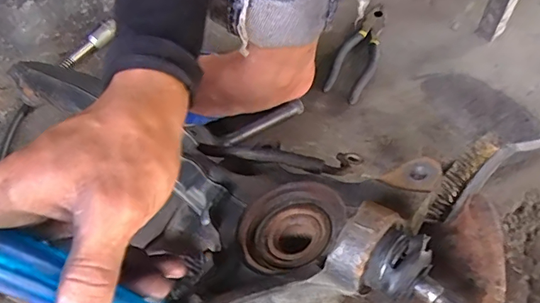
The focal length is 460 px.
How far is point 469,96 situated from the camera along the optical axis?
0.636 meters

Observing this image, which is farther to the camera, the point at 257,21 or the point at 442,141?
the point at 442,141

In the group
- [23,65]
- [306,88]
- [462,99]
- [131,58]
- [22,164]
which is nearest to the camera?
[22,164]

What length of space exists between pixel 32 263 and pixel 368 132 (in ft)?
1.457

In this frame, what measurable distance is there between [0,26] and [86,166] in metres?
0.443

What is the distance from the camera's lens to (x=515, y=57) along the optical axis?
2.234 ft

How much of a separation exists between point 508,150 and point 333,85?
20.6 cm

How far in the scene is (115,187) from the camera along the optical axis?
19.1 centimetres

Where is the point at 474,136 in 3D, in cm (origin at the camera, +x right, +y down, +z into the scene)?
(23.9, -1.5, 59.1)

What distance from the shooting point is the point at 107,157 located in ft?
0.648

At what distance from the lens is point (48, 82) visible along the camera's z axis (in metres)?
0.426

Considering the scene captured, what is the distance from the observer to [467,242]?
0.327 meters

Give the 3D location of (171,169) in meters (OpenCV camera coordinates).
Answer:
(-0.048, 0.009, 0.215)

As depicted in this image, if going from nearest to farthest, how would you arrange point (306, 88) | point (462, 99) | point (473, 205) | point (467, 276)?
1. point (467, 276)
2. point (473, 205)
3. point (306, 88)
4. point (462, 99)

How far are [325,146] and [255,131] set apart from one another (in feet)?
0.268

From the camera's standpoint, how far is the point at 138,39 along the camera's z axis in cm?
22.8

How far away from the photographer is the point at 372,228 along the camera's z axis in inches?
10.88

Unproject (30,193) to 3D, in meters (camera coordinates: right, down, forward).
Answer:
(-0.106, 0.019, 0.189)

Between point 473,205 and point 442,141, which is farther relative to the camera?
point 442,141

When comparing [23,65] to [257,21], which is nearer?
[257,21]

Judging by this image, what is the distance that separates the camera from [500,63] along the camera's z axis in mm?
674

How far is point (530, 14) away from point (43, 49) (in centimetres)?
69.7

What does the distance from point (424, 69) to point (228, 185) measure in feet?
1.246
